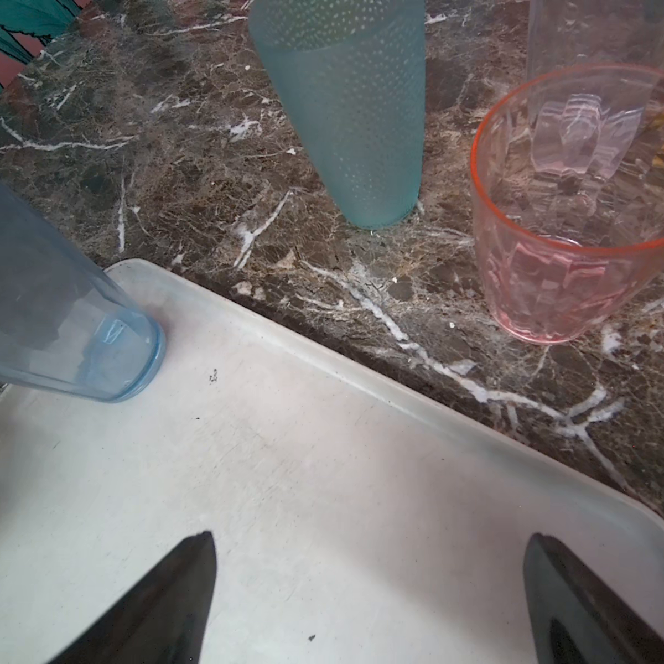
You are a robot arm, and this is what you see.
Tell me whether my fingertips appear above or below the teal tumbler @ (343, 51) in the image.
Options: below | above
below
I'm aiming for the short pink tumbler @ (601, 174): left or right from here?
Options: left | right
right
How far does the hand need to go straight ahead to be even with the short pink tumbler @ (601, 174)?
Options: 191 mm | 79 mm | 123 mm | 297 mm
123 mm
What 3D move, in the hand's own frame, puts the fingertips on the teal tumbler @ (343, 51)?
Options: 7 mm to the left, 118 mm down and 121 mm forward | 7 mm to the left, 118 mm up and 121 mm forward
7 mm to the left, 118 mm up and 121 mm forward
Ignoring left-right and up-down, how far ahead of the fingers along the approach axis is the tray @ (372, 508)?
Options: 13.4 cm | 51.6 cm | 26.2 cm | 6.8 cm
6.8 cm
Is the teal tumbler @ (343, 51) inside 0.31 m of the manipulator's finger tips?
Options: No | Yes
Yes
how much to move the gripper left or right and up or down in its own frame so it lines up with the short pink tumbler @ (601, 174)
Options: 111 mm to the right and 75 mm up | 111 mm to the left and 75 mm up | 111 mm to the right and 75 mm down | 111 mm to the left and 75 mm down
111 mm to the right and 75 mm up
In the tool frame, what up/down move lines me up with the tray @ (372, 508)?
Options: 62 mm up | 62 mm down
62 mm down
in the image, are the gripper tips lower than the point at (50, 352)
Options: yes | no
yes
